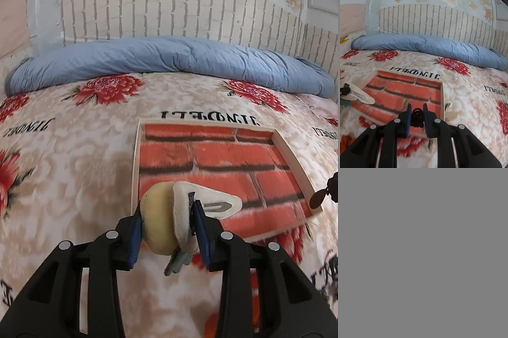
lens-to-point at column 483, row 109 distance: 27.0 centimeters
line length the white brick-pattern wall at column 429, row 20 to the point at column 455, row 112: 109.2 centimeters
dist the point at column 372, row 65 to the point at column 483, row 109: 66.3 centimeters
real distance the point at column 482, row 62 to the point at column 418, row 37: 67.1 centimeters
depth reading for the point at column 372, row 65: 43.0 centimeters
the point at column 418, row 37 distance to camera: 68.8 centimeters
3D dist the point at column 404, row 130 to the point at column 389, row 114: 18.4 centimeters
